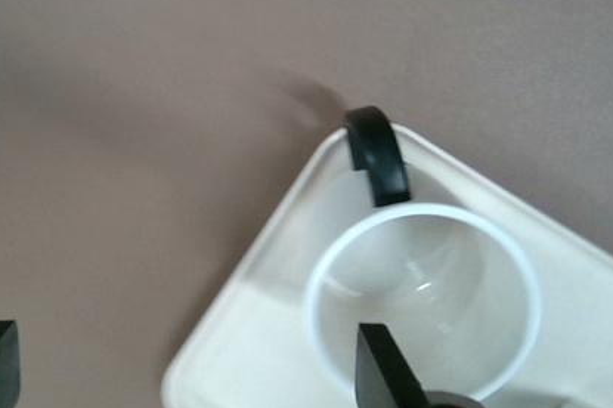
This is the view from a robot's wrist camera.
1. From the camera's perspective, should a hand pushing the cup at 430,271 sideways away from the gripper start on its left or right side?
Left
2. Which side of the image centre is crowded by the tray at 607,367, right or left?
Right
